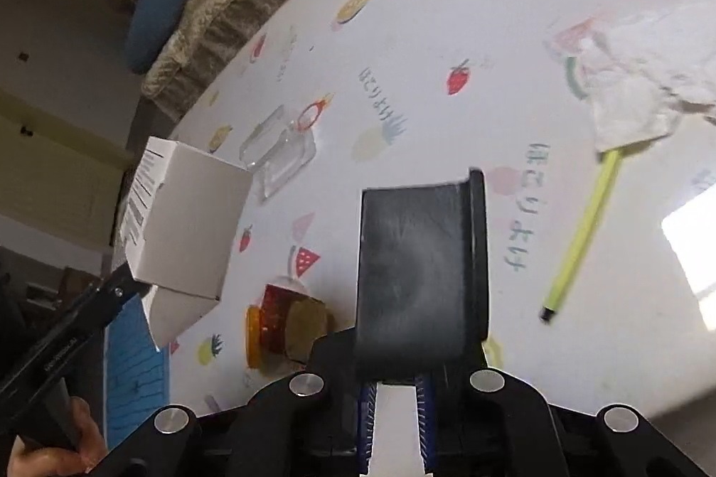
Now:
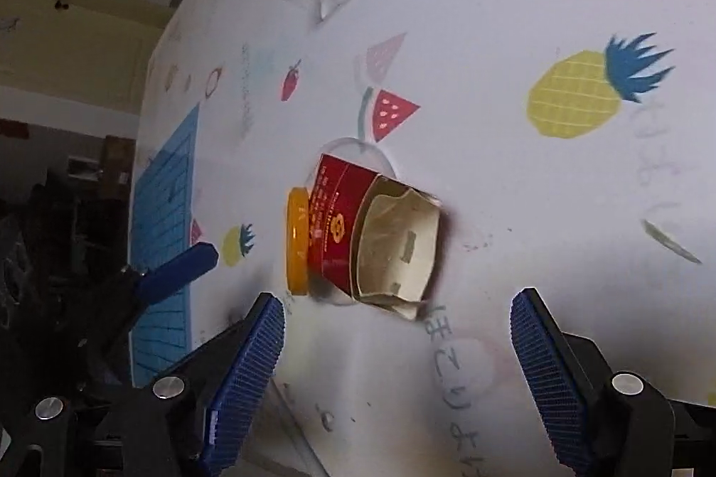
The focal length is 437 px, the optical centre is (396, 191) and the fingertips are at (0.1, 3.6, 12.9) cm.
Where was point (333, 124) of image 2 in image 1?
[273, 267]
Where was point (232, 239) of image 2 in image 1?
[205, 346]
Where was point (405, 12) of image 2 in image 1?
[314, 199]
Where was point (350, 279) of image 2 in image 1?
[283, 352]
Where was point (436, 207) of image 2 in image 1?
[326, 310]
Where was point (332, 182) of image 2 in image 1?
[273, 300]
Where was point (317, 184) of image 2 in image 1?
[264, 302]
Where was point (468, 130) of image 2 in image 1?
[344, 268]
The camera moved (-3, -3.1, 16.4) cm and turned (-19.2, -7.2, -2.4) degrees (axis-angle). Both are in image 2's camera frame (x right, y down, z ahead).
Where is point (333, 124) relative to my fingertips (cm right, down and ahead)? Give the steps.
In image 1: (273, 267)
Lens distortion: small
Without the rotation = (273, 267) rotated by (19.2, 7.2, 2.4) degrees = (331, 115)
Parallax in y = 115 - 124 = -9 px, too small to triangulate
Estimated depth: about 26.5 cm
Right of the camera = (x - centre x) * depth / focal length = (333 - 396) * 26.5 / 437 = -3.8 cm
Down from the camera = (y - centre y) * depth / focal length = (124 - 191) * 26.5 / 437 = -4.1 cm
From the fingertips = (right, down, depth) - fingertips = (-3.8, -4.1, 26.5) - (0.1, 3.6, 12.9) = (-3.9, -7.7, 13.6) cm
Between the fingers? no
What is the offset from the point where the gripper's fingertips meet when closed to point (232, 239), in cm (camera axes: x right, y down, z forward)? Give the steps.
In image 1: (205, 346)
Lens distortion: too large to triangulate
Estimated depth: about 35.1 cm
Right of the camera: about -14.0 cm
Down from the camera: about 4.0 cm
From the fingertips = (right, down, depth) - fingertips = (-14.0, 4.0, 35.1) - (0.1, 3.6, 12.9) = (-14.1, 0.4, 22.2) cm
Between the fingers? no
